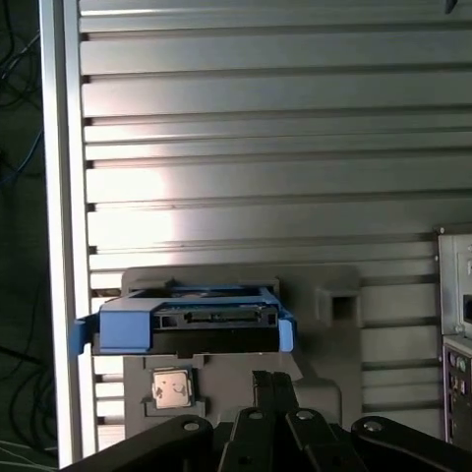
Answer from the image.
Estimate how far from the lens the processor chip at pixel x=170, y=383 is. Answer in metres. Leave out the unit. 0.341
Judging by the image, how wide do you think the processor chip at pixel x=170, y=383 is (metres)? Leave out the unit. 0.034
